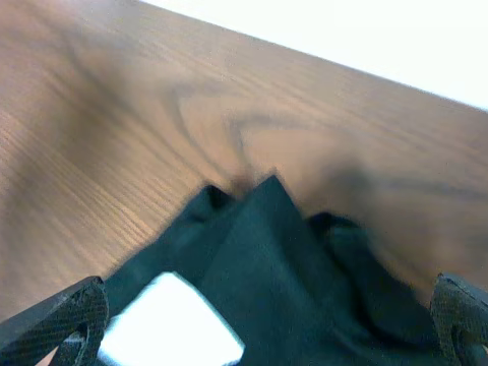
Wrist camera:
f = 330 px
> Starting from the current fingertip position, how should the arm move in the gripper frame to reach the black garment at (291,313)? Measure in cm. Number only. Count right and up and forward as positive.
1.3, -6.4, 5.7
